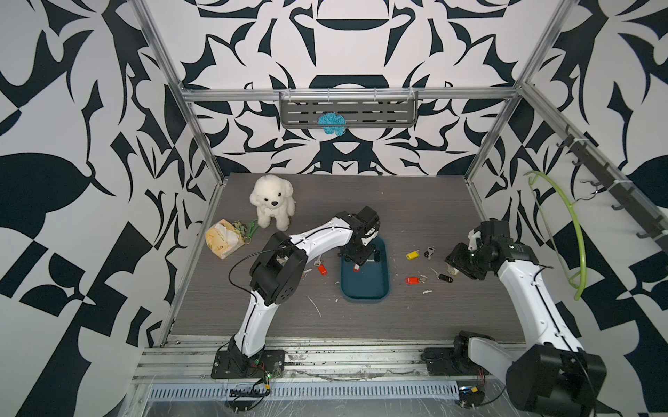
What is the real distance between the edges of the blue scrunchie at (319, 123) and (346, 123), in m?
0.096
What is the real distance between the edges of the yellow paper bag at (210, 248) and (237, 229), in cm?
11.5
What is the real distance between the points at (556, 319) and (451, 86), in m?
0.797
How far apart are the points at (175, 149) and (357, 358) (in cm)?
91.4
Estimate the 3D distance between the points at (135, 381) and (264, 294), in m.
0.535
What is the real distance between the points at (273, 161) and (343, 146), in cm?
32.4
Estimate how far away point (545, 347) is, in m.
0.403
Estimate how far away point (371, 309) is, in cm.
85.5
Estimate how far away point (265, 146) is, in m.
1.138
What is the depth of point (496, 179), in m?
1.081
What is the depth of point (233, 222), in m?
1.021
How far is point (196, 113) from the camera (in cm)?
100.5
